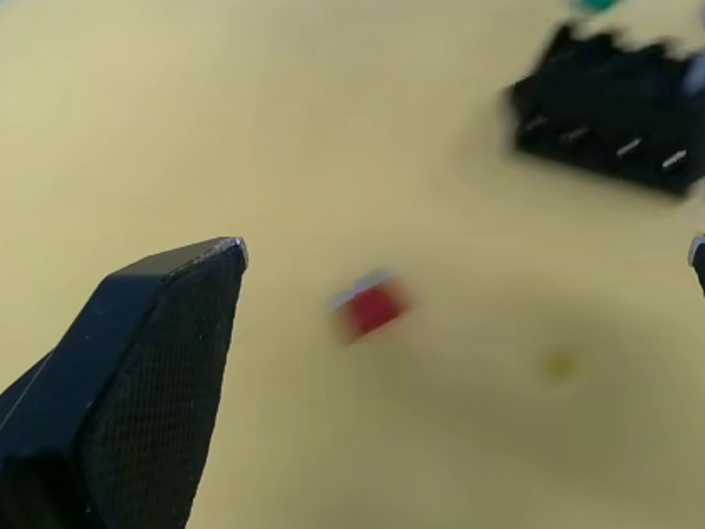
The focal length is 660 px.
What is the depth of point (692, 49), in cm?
26.3
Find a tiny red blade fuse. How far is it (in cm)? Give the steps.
Location: (371, 303)
Endpoints: (343, 317), (396, 289)
Size in the image = sqrt((396 - 343)**2 + (317 - 289)**2) = 60 px
Real size ~ 1.9 cm
Distance = focal length * real size / size in the image = 660 * 1.9 / 60 = 20.9 cm
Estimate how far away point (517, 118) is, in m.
0.230
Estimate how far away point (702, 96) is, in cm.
21.3
